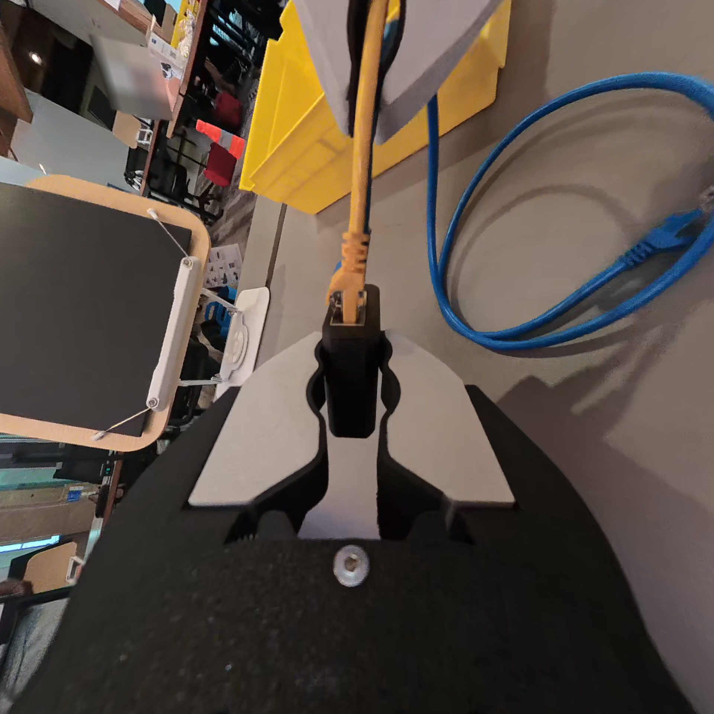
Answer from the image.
hey which is further back, point <645, 229> or point <571, 38>
It would be point <571, 38>.
Say how far point <694, 702> is from point <705, 511>. Round it.
approx 7 centimetres
Which one is closer up, point <645, 192> or point <705, 511>?
I'd say point <705, 511>.
